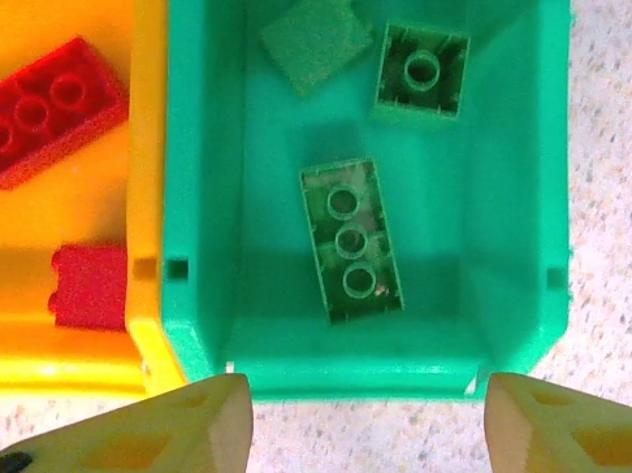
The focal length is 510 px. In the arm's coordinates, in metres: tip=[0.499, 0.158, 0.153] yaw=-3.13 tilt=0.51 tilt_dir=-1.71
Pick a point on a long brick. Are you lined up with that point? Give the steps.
Long brick: pixel (350, 237)
Where the gripper would land: (343, 308)
Gap right in the image ≈ 0.003 m
Gap up in the image ≈ 0.029 m
Image right, in the arm's axes = (cos(yaw), sin(yaw)) = (cos(-3.13), sin(-3.13)) = (-1.000, -0.012)
Image up, in the arm's axes = (-sin(yaw), cos(yaw)) = (0.012, -1.000)
Move = gap right × image right + gap up × image up = 0.003 × (-1.000, -0.012) + 0.029 × (0.012, -1.000) = (-0.003, -0.029) m
New position = tip + move = (0.499, 0.158) + (-0.003, -0.029) = (0.496, 0.129) m
Distance to move = √((-0.003)² + (-0.029)²) = 0.029 m
Lined up (within 0.02 m)? 0.029 ≥ 0.02, so no
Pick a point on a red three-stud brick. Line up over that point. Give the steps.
Red three-stud brick: pixel (34, 113)
Where the gripper would land: (343, 308)
Gap right in the image ≈ -0.121 m
Gap up in the image ≈ 0.078 m
Image right, in the arm's axes = (cos(yaw), sin(yaw)) = (cos(-3.13), sin(-3.13)) = (-1.000, -0.012)
Image up, in the arm's axes = (-sin(yaw), cos(yaw)) = (0.012, -1.000)
Move = gap right × image right + gap up × image up = -0.121 × (-1.000, -0.012) + 0.078 × (0.012, -1.000) = (0.122, -0.077) m
New position = tip + move = (0.499, 0.158) + (0.122, -0.077) = (0.621, 0.081) m
Distance to move = √(0.122² + (-0.077)²) = 0.144 m
Lined up before the move (within 0.02 m)? 0.144 ≥ 0.02, so no
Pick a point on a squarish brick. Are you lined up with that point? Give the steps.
Squarish brick: pixel (423, 70)
Where the gripper would land: (343, 308)
Gap right in the image ≈ 0.030 m
Gap up in the image ≈ 0.091 m
Image right, in the arm's axes = (cos(yaw), sin(yaw)) = (cos(-3.13), sin(-3.13)) = (-1.000, -0.012)
Image up, in the arm's axes = (-sin(yaw), cos(yaw)) = (0.012, -1.000)
Move = gap right × image right + gap up × image up = 0.030 × (-1.000, -0.012) + 0.091 × (0.012, -1.000) = (-0.029, -0.091) m
New position = tip + move = (0.499, 0.158) + (-0.029, -0.091) = (0.470, 0.067) m
Distance to move = √((-0.029)² + (-0.091)²) = 0.096 m
Lined up (within 0.02 m)? 0.096 ≥ 0.02, so no
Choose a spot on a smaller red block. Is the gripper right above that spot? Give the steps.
Smaller red block: pixel (89, 282)
Where the gripper would land: (343, 308)
Gap right in the image ≈ -0.095 m
Gap up in the image ≈ 0.013 m
Image right, in the arm's axes = (cos(yaw), sin(yaw)) = (cos(-3.13), sin(-3.13)) = (-1.000, -0.012)
Image up, in the arm's axes = (-sin(yaw), cos(yaw)) = (0.012, -1.000)
Move = gap right × image right + gap up × image up = -0.095 × (-1.000, -0.012) + 0.013 × (0.012, -1.000) = (0.095, -0.012) m
New position = tip + move = (0.499, 0.158) + (0.095, -0.012) = (0.594, 0.146) m
Distance to move = √(0.095² + (-0.012)²) = 0.096 m
Lined up (within 0.02 m)? 0.096 ≥ 0.02, so no
